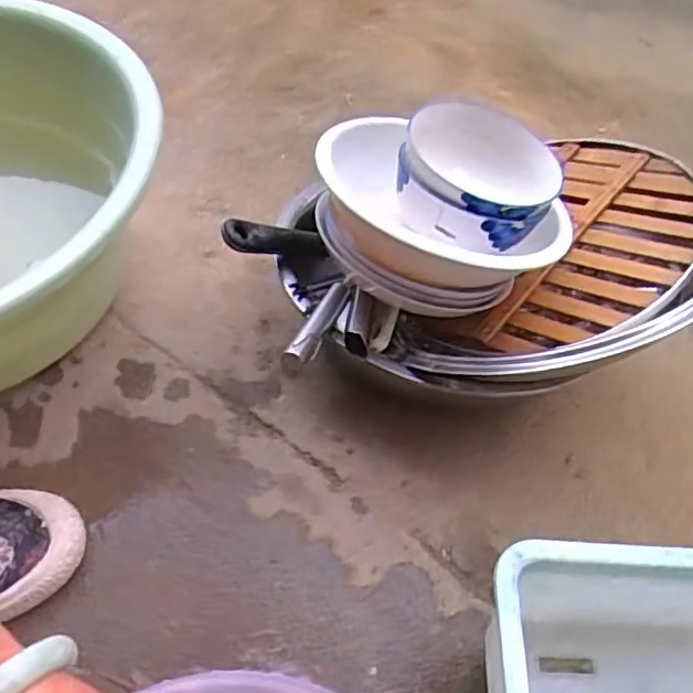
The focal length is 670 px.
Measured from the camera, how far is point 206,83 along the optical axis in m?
1.11

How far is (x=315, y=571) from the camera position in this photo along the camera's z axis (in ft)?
1.78

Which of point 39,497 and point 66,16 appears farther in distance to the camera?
point 66,16

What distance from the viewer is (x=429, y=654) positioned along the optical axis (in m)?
0.51

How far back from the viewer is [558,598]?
0.46m

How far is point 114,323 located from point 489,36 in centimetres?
92.0

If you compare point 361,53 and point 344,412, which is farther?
point 361,53

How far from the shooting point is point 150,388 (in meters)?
0.64

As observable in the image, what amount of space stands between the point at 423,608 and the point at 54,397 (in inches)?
15.12

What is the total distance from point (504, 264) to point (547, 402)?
202mm

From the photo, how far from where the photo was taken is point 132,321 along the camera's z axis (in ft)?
2.27

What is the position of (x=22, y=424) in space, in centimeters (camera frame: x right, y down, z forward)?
(-29.5, 7.1, 61.2)

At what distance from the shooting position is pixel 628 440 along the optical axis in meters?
0.66

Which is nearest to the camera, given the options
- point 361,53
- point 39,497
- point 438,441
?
point 39,497

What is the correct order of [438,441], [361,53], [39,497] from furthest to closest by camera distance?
1. [361,53]
2. [438,441]
3. [39,497]

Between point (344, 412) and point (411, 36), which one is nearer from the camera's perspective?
point (344, 412)

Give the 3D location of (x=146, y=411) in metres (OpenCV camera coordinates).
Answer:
(-0.186, 0.060, 0.621)

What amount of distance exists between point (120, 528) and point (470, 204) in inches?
15.26

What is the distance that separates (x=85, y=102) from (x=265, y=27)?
73.9 centimetres

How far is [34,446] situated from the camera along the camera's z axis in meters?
0.60

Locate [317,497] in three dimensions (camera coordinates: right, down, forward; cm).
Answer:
(-2.6, 13.2, 58.3)

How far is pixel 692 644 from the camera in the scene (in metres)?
0.49

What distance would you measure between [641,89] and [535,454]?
890 mm
